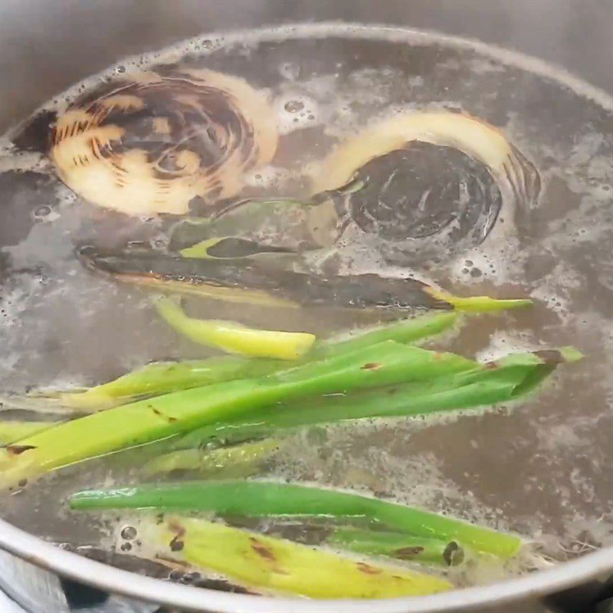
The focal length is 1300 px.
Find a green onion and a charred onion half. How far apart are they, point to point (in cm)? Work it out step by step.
Green onion: at (294, 505), depth ≈ 42.3 cm
Charred onion half: at (423, 185), depth ≈ 51.5 cm
Difference in the image plane ≈ 12.4 cm
Depth difference = 51.5 - 42.3 = 9.2 cm
Straight-line distance = √(difference in the image plane² + depth difference²) = √(12.4² + 9.2²) = 15.4 cm
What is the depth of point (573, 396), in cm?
45.4
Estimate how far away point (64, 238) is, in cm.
50.0
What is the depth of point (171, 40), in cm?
57.8
